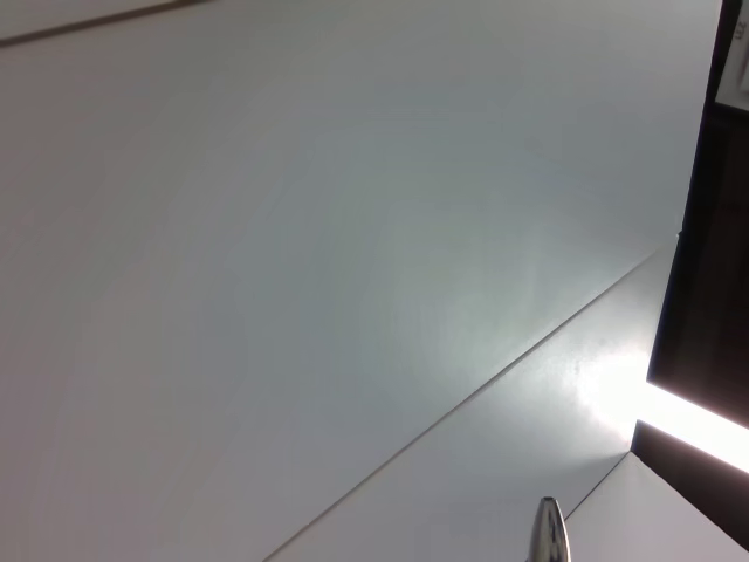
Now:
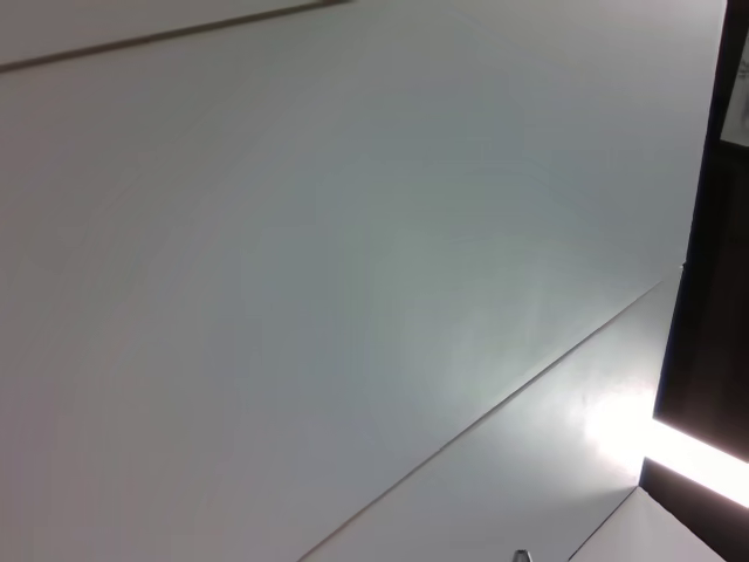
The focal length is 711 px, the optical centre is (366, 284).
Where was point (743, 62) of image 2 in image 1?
[740, 23]
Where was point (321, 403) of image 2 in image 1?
[316, 381]
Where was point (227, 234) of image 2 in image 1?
[219, 214]
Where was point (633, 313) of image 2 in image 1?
[628, 283]
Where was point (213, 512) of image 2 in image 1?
[209, 491]
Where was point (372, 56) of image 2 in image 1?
[367, 27]
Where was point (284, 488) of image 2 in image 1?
[281, 466]
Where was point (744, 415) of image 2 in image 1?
[733, 376]
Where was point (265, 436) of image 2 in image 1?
[260, 415]
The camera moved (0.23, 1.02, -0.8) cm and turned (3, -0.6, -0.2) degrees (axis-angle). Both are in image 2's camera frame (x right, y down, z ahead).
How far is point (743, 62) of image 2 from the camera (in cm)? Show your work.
Match in image 1: (740, 23)
Lens distortion: small
Corrected for the turn = (740, 23) rotated by (-3, 0.6, 0.2) degrees = (744, 64)
Parallax in y = 64 − 62 = 2 px, too small to triangulate
Depth ≈ 243.3 cm
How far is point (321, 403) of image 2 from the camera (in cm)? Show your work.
Match in image 1: (316, 381)
Lens distortion: small
Corrected for the turn = (316, 381) rotated by (-3, 0.6, 0.2) degrees = (323, 419)
Parallax in y = 419 − 403 = 16 px
Pixels from centre = 419 − 284 = 135 px
Depth = (focal length × move down − pixels from centre × move ahead) / parallax = (711 × 1.02 − 135 × (-0.8)) / 16 = (725.22 − (-108)) / 16 = 833.22 / 16 = 52.1 cm
